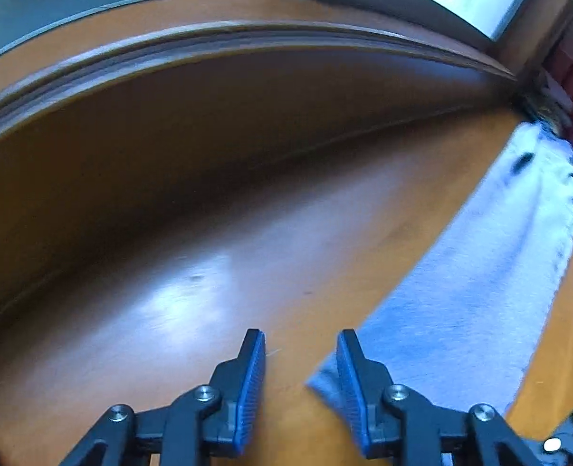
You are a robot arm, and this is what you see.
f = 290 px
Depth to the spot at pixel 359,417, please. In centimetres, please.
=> 6.8
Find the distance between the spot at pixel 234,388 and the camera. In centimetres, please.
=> 8.1
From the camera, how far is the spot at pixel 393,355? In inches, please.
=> 5.6
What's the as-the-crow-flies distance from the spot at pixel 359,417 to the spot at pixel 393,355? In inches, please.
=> 3.3
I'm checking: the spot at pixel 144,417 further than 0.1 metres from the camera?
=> Nope.
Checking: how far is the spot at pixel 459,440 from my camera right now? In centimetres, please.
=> 5.6
